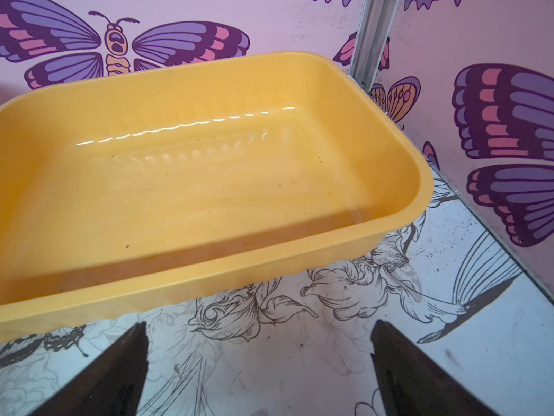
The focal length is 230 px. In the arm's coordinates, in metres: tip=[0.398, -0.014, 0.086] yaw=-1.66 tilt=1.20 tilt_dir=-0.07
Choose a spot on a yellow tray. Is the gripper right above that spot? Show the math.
Yellow tray: pixel (139, 191)
Where the gripper would land: (265, 372)
Gap right in the picture ≈ -0.134 m
Gap up in the picture ≈ 0.149 m
Picture right, in the arm's axes = (cos(yaw), sin(yaw)) = (cos(-1.66), sin(-1.66)) = (-0.089, -0.996)
Picture up, in the arm's axes = (-sin(yaw), cos(yaw)) = (0.996, -0.089)
Move = gap right × picture right + gap up × picture up = -0.134 × (-0.089, -0.996) + 0.149 × (0.996, -0.089) = (0.160, 0.120) m
Target = tip + move = (0.398, -0.014) + (0.160, 0.120) = (0.558, 0.106) m
Distance to move = √(0.160² + 0.120²) = 0.200 m
Lined up (within 0.02 m)? 0.200 ≥ 0.02, so no
